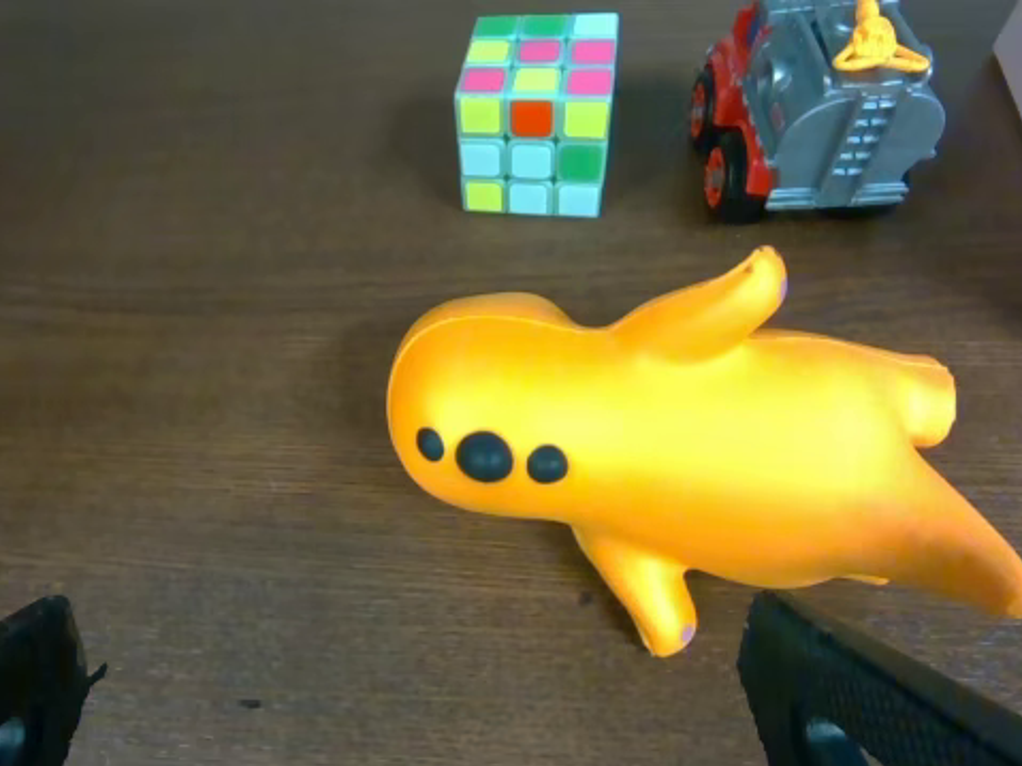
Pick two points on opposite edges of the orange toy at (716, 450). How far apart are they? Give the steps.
True size: about 12.9 cm
Endpoints: (417, 483), (951, 425)
Size in pixels = sqrt((951 - 417)^2 + (483 - 425)^2) = 537 px
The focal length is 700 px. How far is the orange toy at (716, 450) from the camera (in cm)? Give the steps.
Distance from the camera = focal length * true size / size in pixels = 700 * 12.9 / 537 = 16.8 cm
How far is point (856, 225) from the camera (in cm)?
26.3
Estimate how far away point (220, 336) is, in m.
0.28
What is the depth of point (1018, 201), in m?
0.26
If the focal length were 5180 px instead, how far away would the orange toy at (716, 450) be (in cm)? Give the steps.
Distance from the camera = focal length * true size / size in pixels = 5180 * 12.9 / 537 = 124.4 cm
